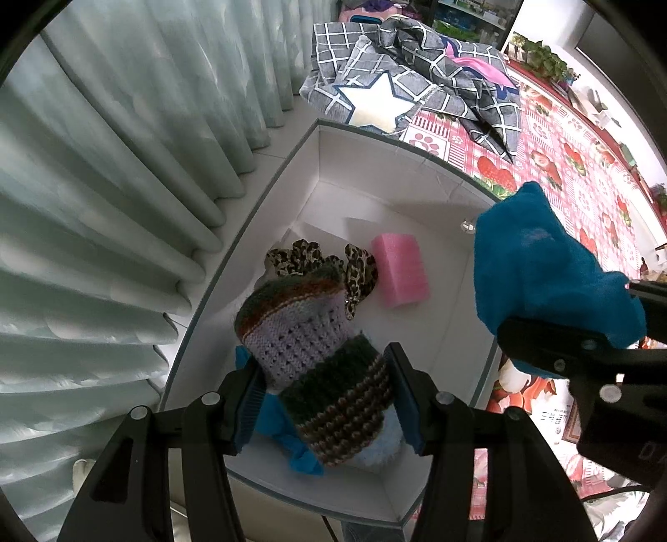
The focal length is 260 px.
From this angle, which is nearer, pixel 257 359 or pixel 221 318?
pixel 257 359

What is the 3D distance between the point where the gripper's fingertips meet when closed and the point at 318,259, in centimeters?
11.7

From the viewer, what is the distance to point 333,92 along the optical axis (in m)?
0.281

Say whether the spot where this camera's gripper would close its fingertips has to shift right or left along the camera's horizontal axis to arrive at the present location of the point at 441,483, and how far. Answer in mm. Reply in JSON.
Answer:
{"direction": "right", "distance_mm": 27}

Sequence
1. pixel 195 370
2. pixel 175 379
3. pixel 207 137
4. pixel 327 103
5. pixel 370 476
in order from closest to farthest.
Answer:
pixel 175 379 → pixel 195 370 → pixel 370 476 → pixel 207 137 → pixel 327 103

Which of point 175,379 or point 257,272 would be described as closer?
point 175,379

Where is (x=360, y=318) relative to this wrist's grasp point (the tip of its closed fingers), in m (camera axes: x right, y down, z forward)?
(0.032, -0.001, 0.117)

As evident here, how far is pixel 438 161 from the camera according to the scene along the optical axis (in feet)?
0.603

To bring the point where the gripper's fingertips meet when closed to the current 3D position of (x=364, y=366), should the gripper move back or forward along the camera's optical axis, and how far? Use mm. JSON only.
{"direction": "back", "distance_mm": 36}

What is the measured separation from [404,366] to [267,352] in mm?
54

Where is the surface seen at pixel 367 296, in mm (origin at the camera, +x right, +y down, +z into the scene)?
(39, 13, 251)

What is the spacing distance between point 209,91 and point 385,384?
34.5cm

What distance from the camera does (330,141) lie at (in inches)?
8.16

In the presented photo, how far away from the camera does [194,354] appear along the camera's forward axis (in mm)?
161

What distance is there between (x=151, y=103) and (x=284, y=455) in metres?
0.392

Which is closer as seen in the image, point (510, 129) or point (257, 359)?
point (257, 359)

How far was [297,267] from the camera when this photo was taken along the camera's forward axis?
226 mm

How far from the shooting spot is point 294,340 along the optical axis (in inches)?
3.79

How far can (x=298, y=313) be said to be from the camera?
0.097 meters

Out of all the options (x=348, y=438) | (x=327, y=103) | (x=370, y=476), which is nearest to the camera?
(x=348, y=438)

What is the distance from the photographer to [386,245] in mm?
234

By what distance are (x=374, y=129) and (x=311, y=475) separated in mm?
400

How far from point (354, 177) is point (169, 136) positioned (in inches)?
9.30

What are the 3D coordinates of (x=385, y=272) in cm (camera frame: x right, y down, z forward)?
(5.4, -1.0, 23.7)

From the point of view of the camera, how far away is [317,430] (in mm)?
85

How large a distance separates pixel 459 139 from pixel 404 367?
14.49 inches

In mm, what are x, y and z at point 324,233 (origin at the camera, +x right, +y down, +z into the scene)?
(-4, -53, 267)
